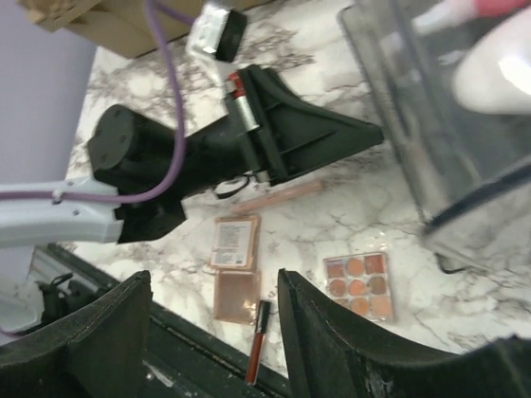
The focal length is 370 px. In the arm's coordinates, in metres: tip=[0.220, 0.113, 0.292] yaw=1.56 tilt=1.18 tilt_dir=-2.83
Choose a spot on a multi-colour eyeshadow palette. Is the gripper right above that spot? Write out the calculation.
Multi-colour eyeshadow palette: pixel (358, 282)
Going straight down, the gripper lands at: (402, 291)
Error right in the image ~ -0.040 m
Error up in the image ~ 0.011 m
Image right, in the arm's axes = (cos(yaw), sin(yaw)) = (cos(1.56), sin(1.56)) = (0.011, 1.000)
Image up, in the arm's axes = (-sin(yaw), cos(yaw)) = (-1.000, 0.011)
Move = error right * image right + error up * image up = -0.040 * (0.011, 1.000) + 0.011 * (-1.000, 0.011) = (-0.011, -0.040) m
New position = tip + move = (0.220, 0.113) + (-0.011, -0.040) = (0.209, 0.073) m
Length of the move = sqrt((-0.011)**2 + (-0.040)**2) = 0.041 m
Lined up (within 0.02 m)? 0.041 >= 0.02, so no
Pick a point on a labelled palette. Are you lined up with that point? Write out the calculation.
Labelled palette: pixel (235, 242)
Going straight down, the gripper lands at: (402, 291)
Error right in the image ~ -0.191 m
Error up in the image ~ 0.070 m
Image right, in the arm's axes = (cos(yaw), sin(yaw)) = (cos(1.56), sin(1.56)) = (0.011, 1.000)
Image up, in the arm's axes = (-sin(yaw), cos(yaw)) = (-1.000, 0.011)
Move = error right * image right + error up * image up = -0.191 * (0.011, 1.000) + 0.070 * (-1.000, 0.011) = (-0.072, -0.190) m
New position = tip + move = (0.220, 0.113) + (-0.072, -0.190) = (0.148, -0.077) m
Length of the move = sqrt((-0.072)**2 + (-0.190)**2) = 0.203 m
Lined up (within 0.02 m)? 0.203 >= 0.02, so no
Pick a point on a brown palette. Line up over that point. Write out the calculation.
Brown palette: pixel (237, 297)
Going straight down, the gripper lands at: (402, 291)
Error right in the image ~ -0.197 m
Error up in the image ~ 0.000 m
Image right, in the arm's axes = (cos(yaw), sin(yaw)) = (cos(1.56), sin(1.56)) = (0.011, 1.000)
Image up, in the arm's axes = (-sin(yaw), cos(yaw)) = (-1.000, 0.011)
Move = error right * image right + error up * image up = -0.197 * (0.011, 1.000) + 0.000 * (-1.000, 0.011) = (-0.002, -0.197) m
New position = tip + move = (0.220, 0.113) + (-0.002, -0.197) = (0.218, -0.084) m
Length of the move = sqrt((-0.002)**2 + (-0.197)**2) = 0.197 m
Lined up before the move (within 0.02 m)? 0.197 >= 0.02, so no
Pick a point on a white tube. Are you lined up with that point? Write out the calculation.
White tube: pixel (493, 75)
Going straight down, the gripper lands at: (402, 291)
Error right in the image ~ 0.101 m
Error up in the image ~ 0.123 m
Image right, in the arm's axes = (cos(yaw), sin(yaw)) = (cos(1.56), sin(1.56)) = (0.011, 1.000)
Image up, in the arm's axes = (-sin(yaw), cos(yaw)) = (-1.000, 0.011)
Move = error right * image right + error up * image up = 0.101 * (0.011, 1.000) + 0.123 * (-1.000, 0.011) = (-0.122, 0.102) m
New position = tip + move = (0.220, 0.113) + (-0.122, 0.102) = (0.098, 0.215) m
Length of the move = sqrt((-0.122)**2 + 0.102**2) = 0.159 m
Lined up (within 0.02 m)? 0.159 >= 0.02, so no
